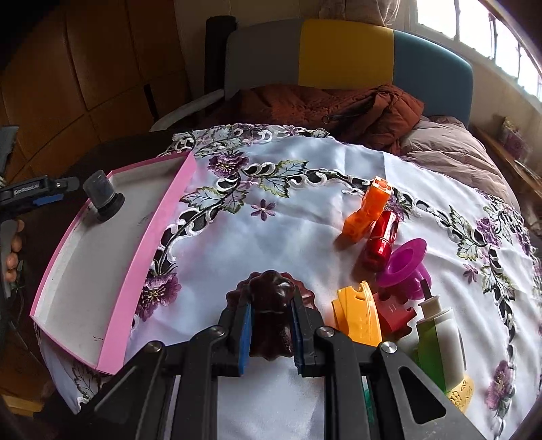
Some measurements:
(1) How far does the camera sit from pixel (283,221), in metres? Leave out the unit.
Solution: 0.219
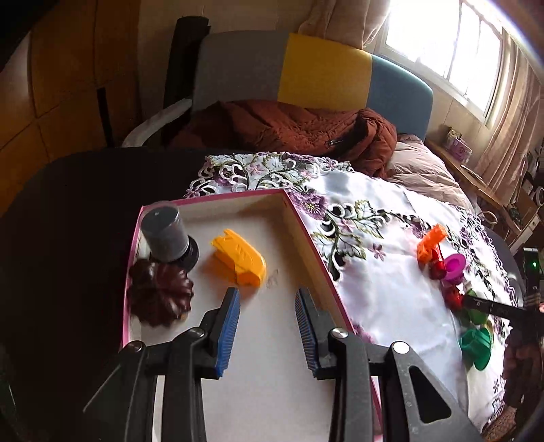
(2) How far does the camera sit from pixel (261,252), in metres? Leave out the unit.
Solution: 0.237
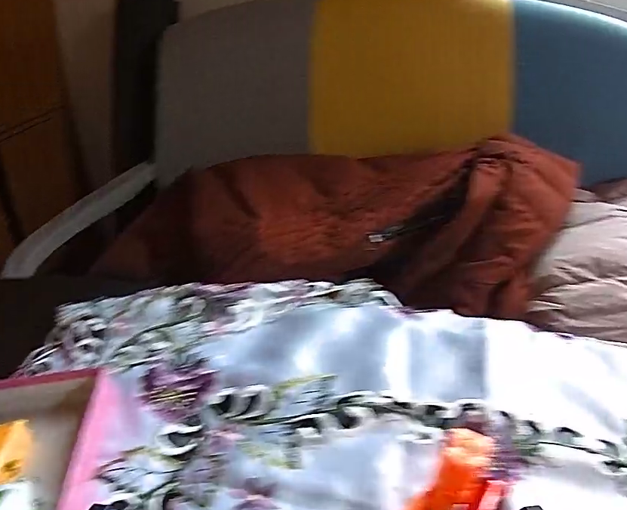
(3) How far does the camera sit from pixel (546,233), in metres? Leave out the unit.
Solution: 0.579
